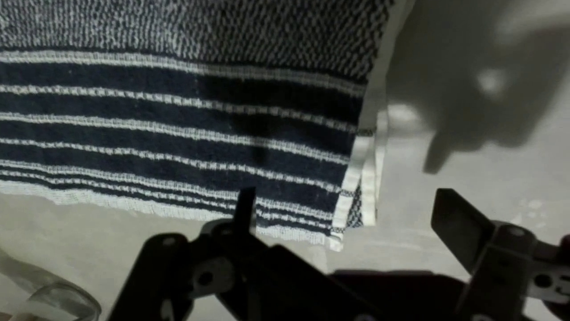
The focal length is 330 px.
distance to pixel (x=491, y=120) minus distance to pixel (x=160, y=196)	-0.059 meters
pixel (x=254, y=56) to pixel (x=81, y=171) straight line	0.159 meters
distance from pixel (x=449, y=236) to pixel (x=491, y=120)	0.064 meters
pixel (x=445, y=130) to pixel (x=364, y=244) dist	0.102 meters
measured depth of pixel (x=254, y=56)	0.148 meters
